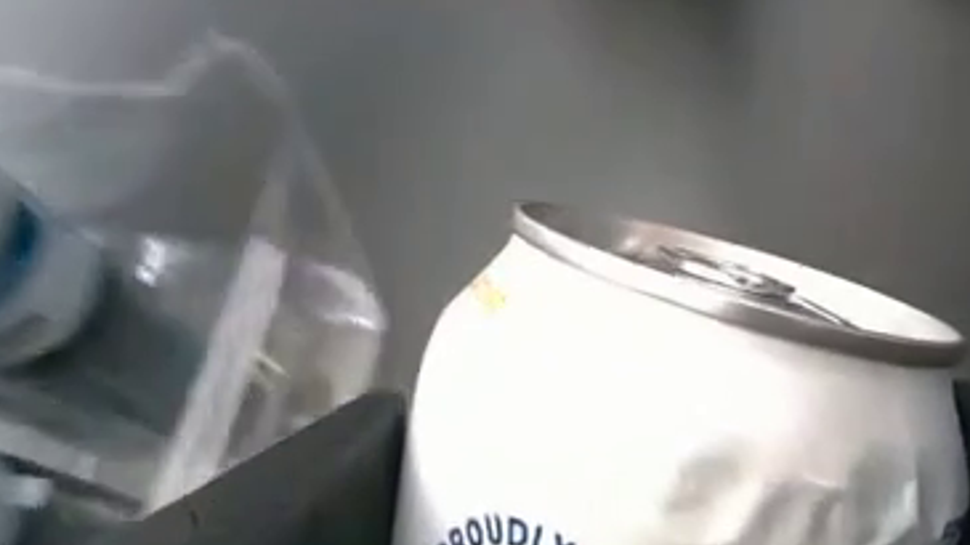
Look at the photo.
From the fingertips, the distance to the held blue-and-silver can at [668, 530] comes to 0.033 m.
